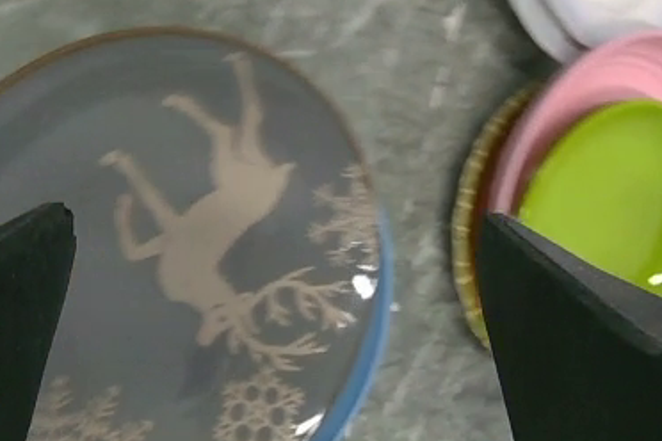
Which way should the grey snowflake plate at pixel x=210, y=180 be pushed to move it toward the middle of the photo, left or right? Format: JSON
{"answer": "right"}
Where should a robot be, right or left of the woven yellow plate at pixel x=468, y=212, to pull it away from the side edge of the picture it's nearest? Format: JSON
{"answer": "left"}
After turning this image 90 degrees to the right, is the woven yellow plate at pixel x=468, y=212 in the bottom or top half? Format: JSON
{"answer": "bottom"}
